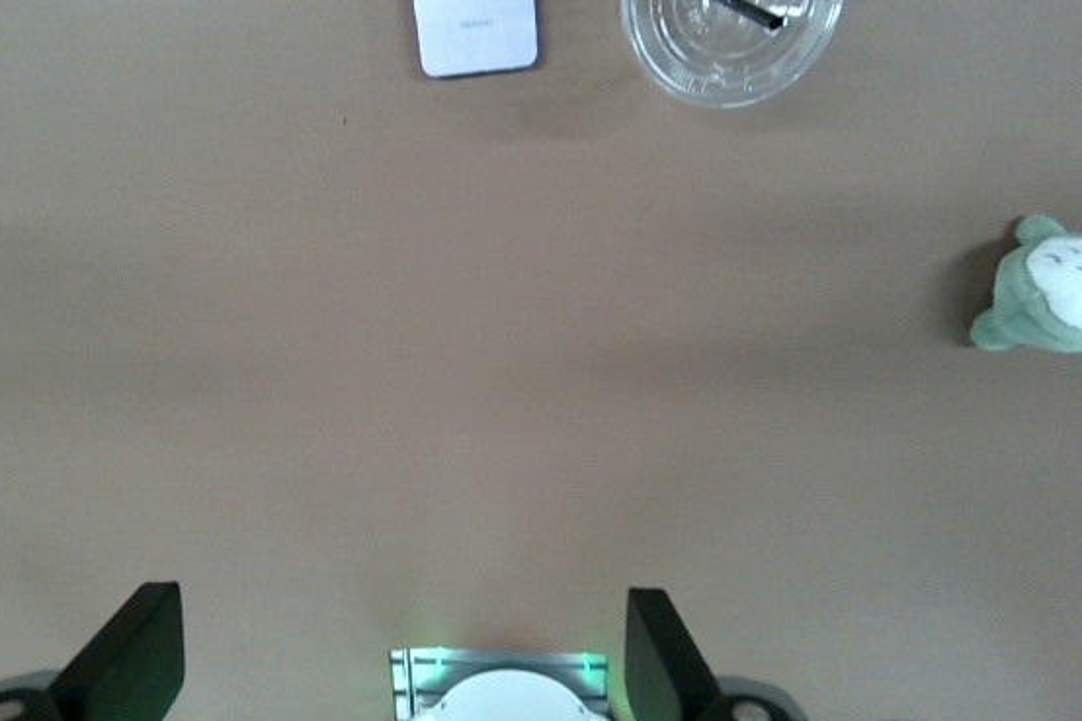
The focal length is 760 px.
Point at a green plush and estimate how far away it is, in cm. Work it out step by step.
Position in the image: (1036, 309)
Opposite edges: (1026, 344), (1032, 216)
Size in the image = √((1032 - 1026)² + (344 - 216)²) = 128 px
Actual size ≈ 8.7 cm
Depth = focal length · actual size / size in the image = 760 · 8.7 / 128 = 51.7 cm
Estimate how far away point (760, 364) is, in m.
0.56
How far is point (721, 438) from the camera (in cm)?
58.6
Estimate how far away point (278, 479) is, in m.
0.63
